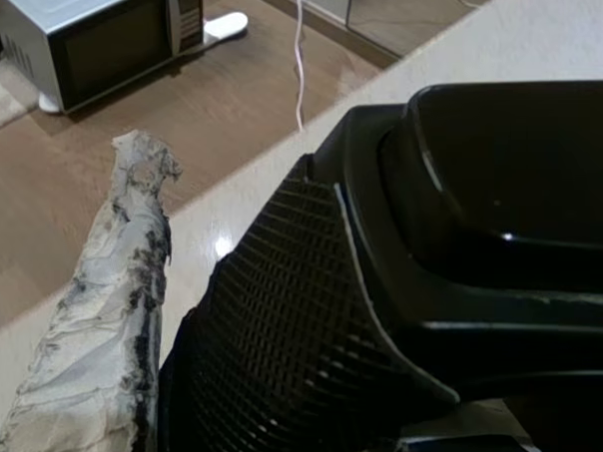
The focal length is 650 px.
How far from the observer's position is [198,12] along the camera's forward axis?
72.62 inches

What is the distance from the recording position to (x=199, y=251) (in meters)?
0.446

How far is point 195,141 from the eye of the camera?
1732mm

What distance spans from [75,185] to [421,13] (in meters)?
1.193

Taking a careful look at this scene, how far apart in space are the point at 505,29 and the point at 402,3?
5.199ft

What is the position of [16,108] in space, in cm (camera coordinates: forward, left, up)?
(177.4, 82.7, 34.5)

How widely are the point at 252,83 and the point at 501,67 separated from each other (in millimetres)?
1359

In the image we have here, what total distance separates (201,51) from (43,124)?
0.536 m

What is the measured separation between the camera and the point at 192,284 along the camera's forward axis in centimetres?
43.1

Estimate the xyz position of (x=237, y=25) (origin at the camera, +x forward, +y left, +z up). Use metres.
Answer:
(1.997, 0.203, 0.615)

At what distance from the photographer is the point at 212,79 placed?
1.897 metres

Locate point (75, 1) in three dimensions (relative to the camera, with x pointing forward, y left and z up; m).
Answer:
(1.617, 0.587, 0.587)

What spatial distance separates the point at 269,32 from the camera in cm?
204.4

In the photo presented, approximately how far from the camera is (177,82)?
6.159 ft

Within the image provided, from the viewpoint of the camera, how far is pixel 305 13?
2.056 metres

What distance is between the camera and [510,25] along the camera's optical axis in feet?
2.088
